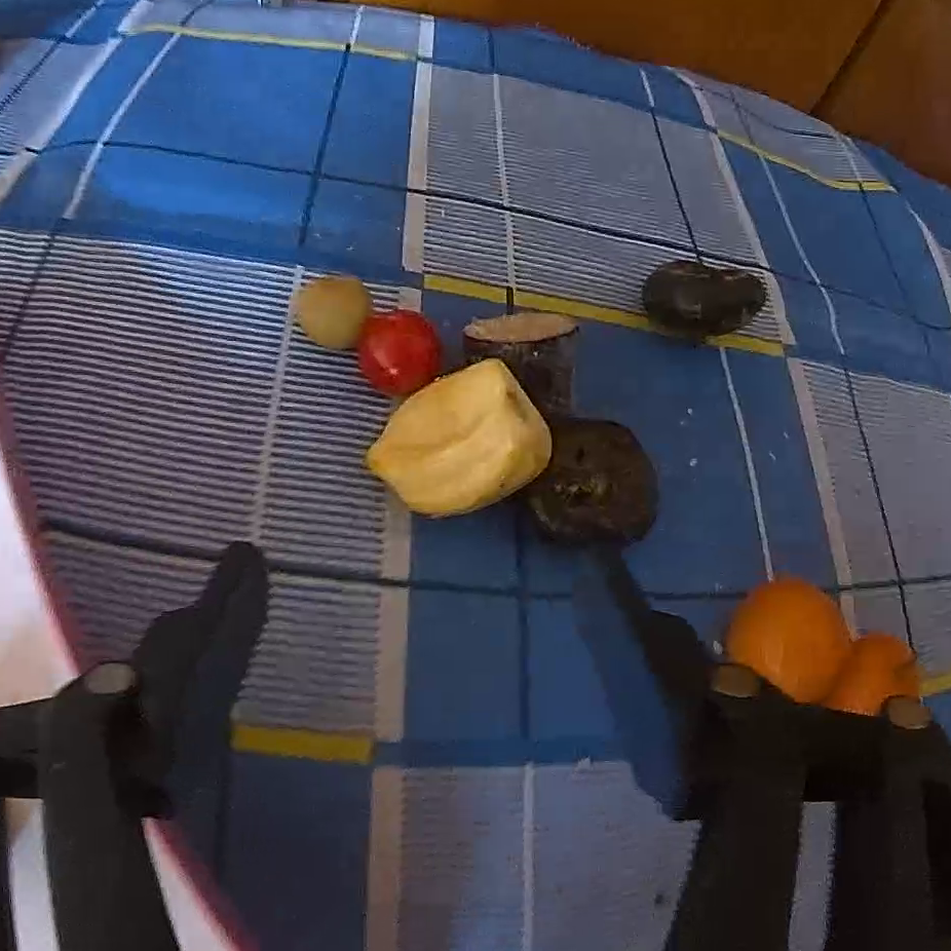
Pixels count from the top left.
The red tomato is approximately 25 millimetres in width.
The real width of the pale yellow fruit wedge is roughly 45 millimetres.
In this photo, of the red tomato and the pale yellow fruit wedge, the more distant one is the red tomato.
